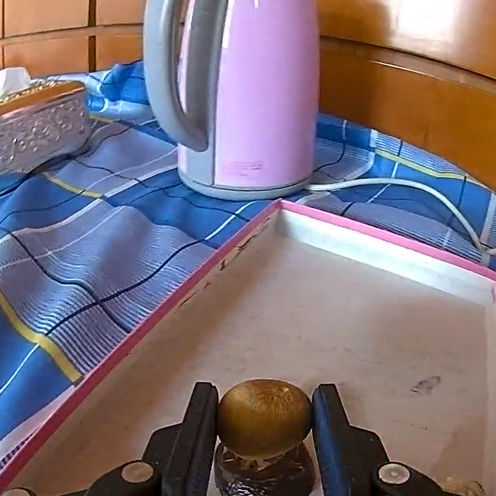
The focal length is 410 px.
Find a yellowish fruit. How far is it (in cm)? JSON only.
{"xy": [264, 416], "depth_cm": 11.1}
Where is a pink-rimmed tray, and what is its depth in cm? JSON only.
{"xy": [312, 296], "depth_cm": 27.4}
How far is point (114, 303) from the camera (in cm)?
24.7
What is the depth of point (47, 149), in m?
0.424
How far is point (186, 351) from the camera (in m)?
0.220
